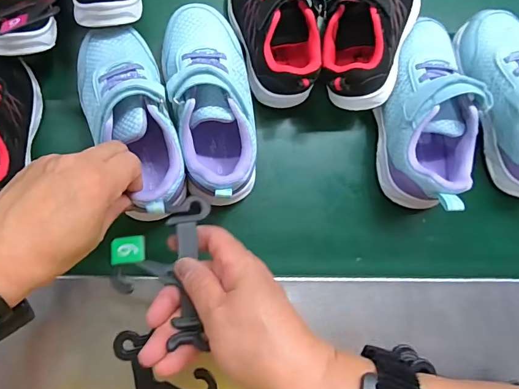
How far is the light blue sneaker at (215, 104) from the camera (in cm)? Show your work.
Opposite edges: (189, 4), (234, 204)
True size across the view ≈ 17.7 cm
Size in pixels = √((234 - 189)² + (204 - 4)²) = 205 px
Focal length ≈ 400 px
Depth = focal length · true size / size in pixels = 400 · 17.7 / 205 = 34.5 cm
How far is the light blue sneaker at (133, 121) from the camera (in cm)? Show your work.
Opposite edges: (100, 28), (155, 220)
True size across the view ≈ 16.8 cm
Size in pixels = √((155 - 100)² + (220 - 28)²) = 200 px
Depth = focal length · true size / size in pixels = 400 · 16.8 / 200 = 33.6 cm
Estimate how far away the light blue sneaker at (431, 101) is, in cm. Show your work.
Opposite edges: (438, 21), (398, 205)
True size across the view ≈ 17.1 cm
Size in pixels = √((438 - 398)² + (205 - 21)²) = 188 px
Depth = focal length · true size / size in pixels = 400 · 17.1 / 188 = 36.4 cm
